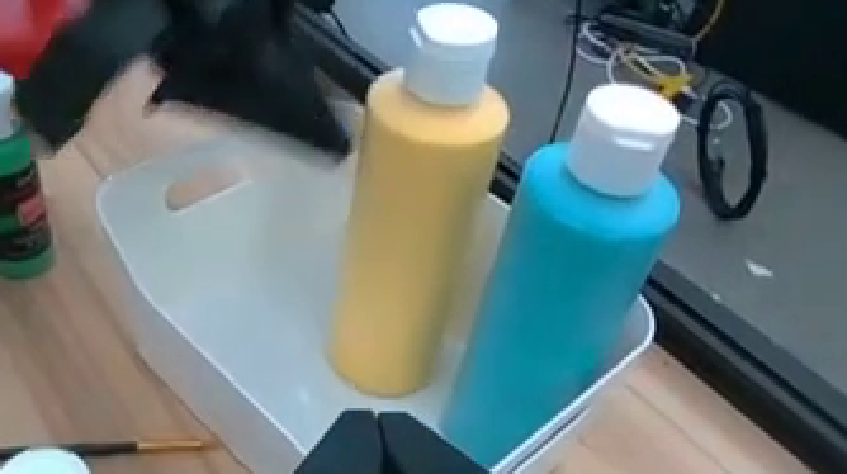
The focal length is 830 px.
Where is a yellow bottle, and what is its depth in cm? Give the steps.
Pixel: (409, 206)
Edge pixels: (357, 182), (476, 217)
Span in pixels = √((476 - 357)² + (217 - 182)²) = 124 px
Real span ≈ 4.5 cm
Depth = focal length × real span / span in pixels = 830 × 4.5 / 124 = 30.1 cm
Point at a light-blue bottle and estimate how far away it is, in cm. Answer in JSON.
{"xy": [574, 277], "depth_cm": 25.9}
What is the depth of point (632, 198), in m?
0.246
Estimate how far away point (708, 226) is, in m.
1.825
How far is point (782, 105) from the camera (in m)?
2.177
